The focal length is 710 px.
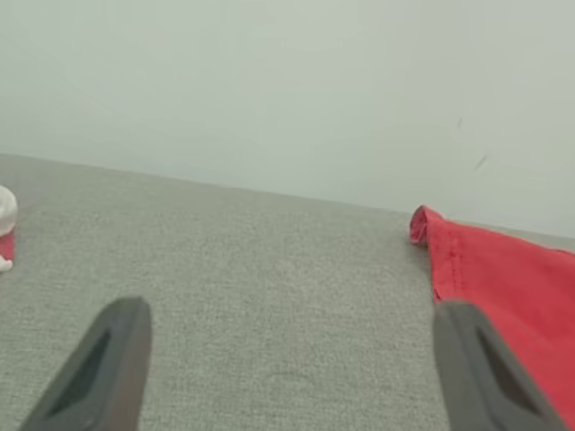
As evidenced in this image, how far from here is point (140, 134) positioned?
2.267 ft

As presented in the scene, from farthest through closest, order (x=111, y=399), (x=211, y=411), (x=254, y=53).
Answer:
(x=254, y=53) > (x=211, y=411) > (x=111, y=399)

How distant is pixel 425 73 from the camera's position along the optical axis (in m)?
0.68

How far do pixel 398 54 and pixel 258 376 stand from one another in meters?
0.45

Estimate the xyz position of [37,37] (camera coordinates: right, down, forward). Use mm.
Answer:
(-231, -163, 654)

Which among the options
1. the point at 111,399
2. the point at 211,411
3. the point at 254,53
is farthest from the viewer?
the point at 254,53

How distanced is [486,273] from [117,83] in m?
0.42

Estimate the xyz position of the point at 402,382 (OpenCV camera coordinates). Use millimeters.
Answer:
(51, 75, 310)

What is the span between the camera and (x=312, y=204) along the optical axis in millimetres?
495

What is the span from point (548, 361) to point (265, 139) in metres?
0.41

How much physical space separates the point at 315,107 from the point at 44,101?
259mm

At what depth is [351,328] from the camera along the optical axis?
1.125 feet

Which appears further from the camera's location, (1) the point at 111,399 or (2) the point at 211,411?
(2) the point at 211,411

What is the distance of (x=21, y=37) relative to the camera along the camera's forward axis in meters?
0.65

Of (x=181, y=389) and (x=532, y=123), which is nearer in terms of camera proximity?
(x=181, y=389)

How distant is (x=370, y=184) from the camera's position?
71.7 cm

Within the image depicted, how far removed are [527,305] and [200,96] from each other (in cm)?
40.3

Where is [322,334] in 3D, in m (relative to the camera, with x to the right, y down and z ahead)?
(0.016, 0.057, 0.334)

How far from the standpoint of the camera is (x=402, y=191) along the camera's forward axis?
2.363ft

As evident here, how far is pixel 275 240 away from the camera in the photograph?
1.390 ft

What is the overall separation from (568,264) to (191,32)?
16.18 inches

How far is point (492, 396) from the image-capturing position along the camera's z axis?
85 mm
